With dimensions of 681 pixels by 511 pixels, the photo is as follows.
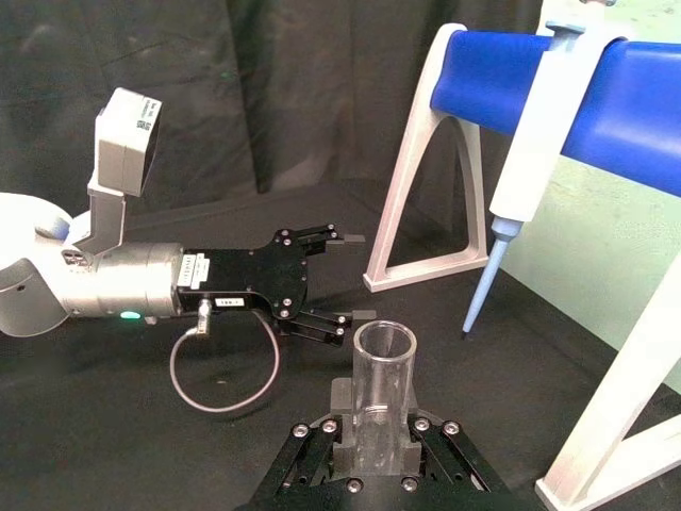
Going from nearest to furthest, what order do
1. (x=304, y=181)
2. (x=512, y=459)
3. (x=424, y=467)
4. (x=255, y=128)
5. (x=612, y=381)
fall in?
(x=424, y=467) < (x=612, y=381) < (x=512, y=459) < (x=255, y=128) < (x=304, y=181)

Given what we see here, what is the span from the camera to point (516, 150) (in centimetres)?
26.4

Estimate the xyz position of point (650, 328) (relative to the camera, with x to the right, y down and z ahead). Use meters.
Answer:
(0.160, 0.037, 0.214)

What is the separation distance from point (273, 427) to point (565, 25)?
0.337m

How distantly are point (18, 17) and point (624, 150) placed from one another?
2.225ft

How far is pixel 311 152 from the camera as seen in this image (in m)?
0.754

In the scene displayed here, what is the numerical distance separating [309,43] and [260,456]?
0.592m

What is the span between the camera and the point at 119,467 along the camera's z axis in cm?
31.0

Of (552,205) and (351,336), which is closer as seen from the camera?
(351,336)

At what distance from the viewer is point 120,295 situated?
29.7 cm

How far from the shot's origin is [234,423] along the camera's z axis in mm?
341

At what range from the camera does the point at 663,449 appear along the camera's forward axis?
0.991ft

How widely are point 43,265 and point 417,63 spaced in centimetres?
64.0

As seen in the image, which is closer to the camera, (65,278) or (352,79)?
(65,278)

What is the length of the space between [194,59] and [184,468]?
54.3cm

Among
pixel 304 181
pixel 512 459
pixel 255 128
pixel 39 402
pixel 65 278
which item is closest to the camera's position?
pixel 65 278

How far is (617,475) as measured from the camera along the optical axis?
11.22 inches

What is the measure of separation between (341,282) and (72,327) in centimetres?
29.8

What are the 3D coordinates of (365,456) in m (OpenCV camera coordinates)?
(0.009, 0.067, 0.139)

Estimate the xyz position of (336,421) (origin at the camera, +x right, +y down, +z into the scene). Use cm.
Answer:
(-0.1, 5.6, 14.2)

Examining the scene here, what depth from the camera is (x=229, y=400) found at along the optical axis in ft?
1.186

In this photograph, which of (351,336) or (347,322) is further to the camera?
(351,336)

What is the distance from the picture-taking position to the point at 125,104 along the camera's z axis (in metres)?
0.213
